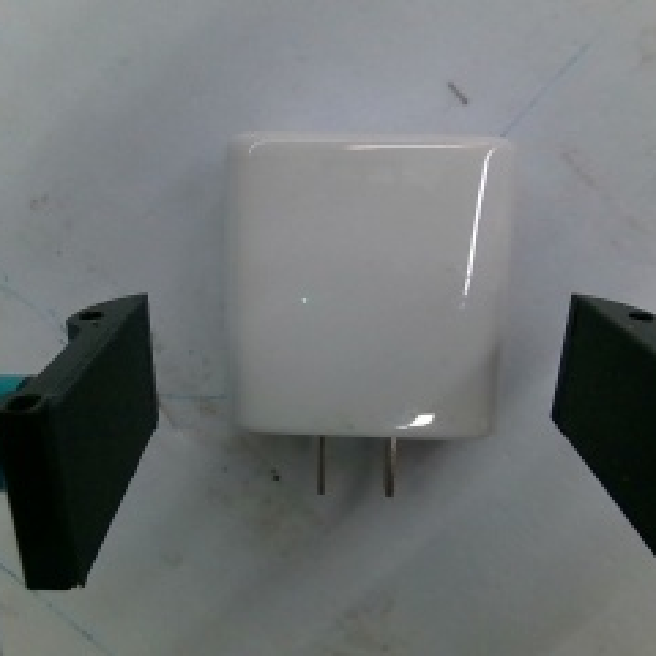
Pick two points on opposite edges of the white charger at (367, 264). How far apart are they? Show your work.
Actual size ≈ 4.9 cm
Edges: (364, 435), (371, 134)
Apparent size = √((371 - 364)² + (435 - 134)²) = 301 px
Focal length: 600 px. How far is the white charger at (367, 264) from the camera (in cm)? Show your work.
Depth = focal length · actual size / apparent size = 600 · 4.9 / 301 = 9.8 cm
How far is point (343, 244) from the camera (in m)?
0.096
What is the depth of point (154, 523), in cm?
13.2
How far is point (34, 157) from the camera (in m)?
0.120
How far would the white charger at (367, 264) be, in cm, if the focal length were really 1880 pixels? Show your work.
Depth = focal length · actual size / apparent size = 1880 · 4.9 / 301 = 30.6 cm
